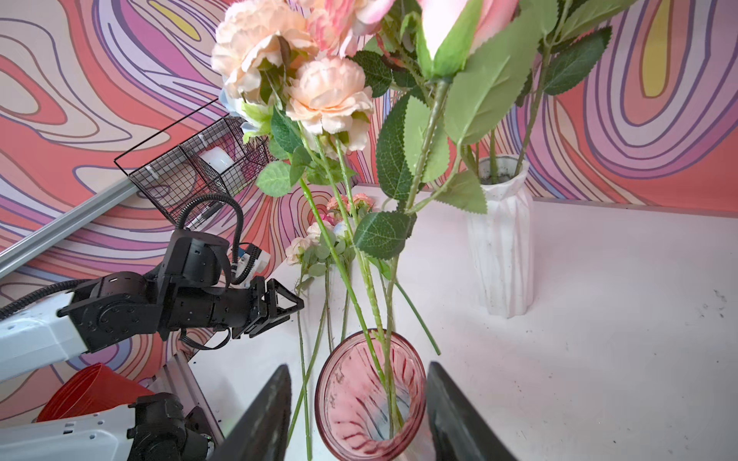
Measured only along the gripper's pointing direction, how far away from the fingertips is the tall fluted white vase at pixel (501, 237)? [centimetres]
22.3 cm.

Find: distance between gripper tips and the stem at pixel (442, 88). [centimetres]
13.3 cm.

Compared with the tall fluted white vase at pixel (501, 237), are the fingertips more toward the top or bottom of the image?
Bottom.

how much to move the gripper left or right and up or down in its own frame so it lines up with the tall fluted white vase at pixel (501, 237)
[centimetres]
Right 18.9 cm / down 6.7 cm.

